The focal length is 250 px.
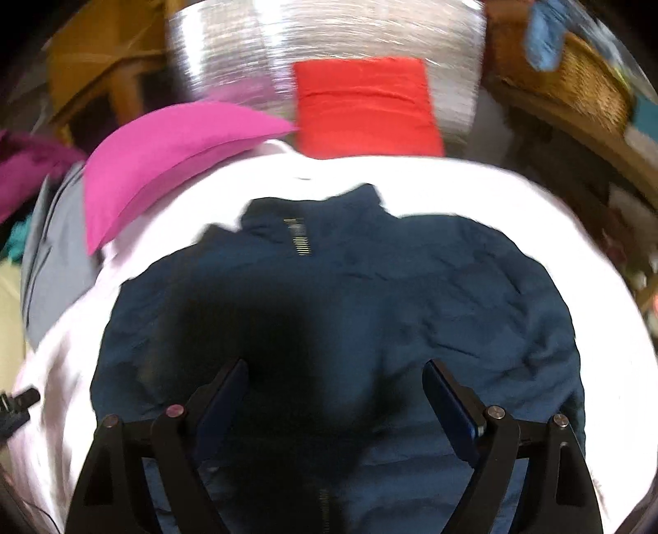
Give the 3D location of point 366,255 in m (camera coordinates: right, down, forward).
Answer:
(0.034, -0.033, 0.253)

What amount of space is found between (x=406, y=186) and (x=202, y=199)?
34.7 cm

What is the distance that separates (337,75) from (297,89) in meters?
0.119

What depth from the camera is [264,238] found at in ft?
0.843

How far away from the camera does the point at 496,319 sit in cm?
18.6

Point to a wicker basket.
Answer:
[576, 86]

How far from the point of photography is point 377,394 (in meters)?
0.159

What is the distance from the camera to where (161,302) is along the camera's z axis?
0.233m

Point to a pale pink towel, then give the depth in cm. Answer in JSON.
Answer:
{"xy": [473, 189], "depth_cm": 40.9}

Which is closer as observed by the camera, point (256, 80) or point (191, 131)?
point (191, 131)

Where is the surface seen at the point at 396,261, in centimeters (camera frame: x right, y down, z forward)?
(6.4, -2.7, 24.7)

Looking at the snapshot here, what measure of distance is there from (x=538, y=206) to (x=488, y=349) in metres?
0.438

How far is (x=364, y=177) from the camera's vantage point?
430mm

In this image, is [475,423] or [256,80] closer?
[475,423]

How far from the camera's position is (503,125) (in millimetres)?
627

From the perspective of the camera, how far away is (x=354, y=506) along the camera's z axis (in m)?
0.118

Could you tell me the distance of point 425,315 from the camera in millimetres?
200

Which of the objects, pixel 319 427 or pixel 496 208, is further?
pixel 496 208

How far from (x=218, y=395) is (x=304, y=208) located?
22.5cm

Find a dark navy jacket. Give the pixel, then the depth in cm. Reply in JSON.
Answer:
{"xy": [370, 296], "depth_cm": 22.4}
